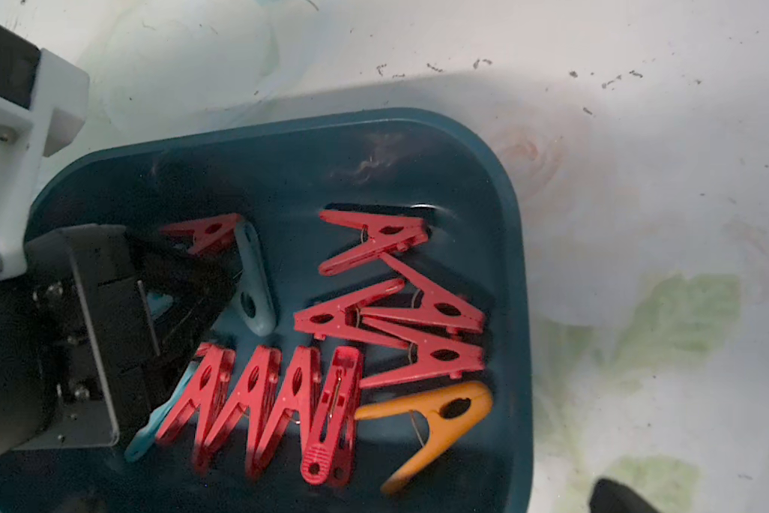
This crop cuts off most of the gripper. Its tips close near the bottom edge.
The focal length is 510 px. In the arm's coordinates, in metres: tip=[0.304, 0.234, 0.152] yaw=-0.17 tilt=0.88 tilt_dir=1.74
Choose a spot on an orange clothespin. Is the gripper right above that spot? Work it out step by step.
Orange clothespin: at (432, 418)
Spot straight below the gripper: (456, 464)
Gap right in the picture ≈ -0.007 m
Gap up in the picture ≈ 0.017 m
Picture right, in the arm's axes = (cos(yaw), sin(yaw)) = (cos(-0.17), sin(-0.17)) = (0.986, -0.169)
Picture up, in the arm's axes = (-sin(yaw), cos(yaw)) = (0.169, 0.986)
Move = gap right × picture right + gap up × picture up = -0.007 × (0.986, -0.169) + 0.017 × (0.169, 0.986) = (-0.004, 0.018) m
Target = tip + move = (0.304, 0.234) + (-0.004, 0.018) = (0.300, 0.252) m
Distance to move = √((-0.004)² + 0.018²) = 0.018 m
Lined up (within 0.02 m)? 0.018 < 0.02, so yes
